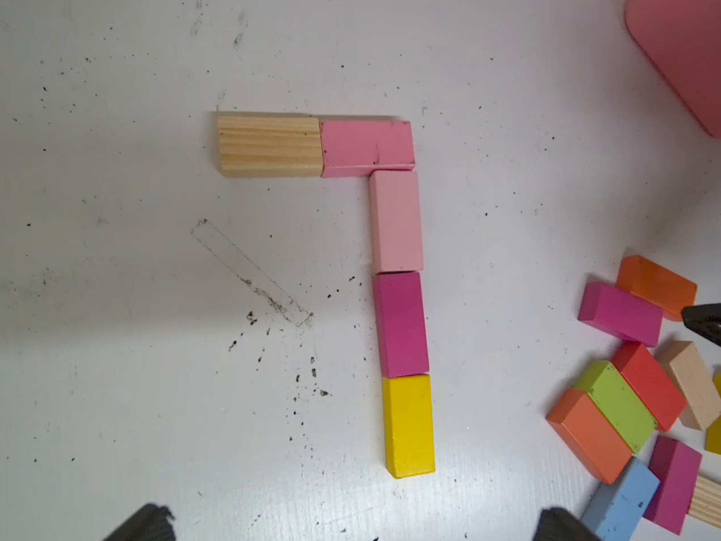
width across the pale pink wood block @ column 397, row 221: 33 millimetres.
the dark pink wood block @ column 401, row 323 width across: 31 millimetres.
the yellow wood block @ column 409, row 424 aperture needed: 30 millimetres.
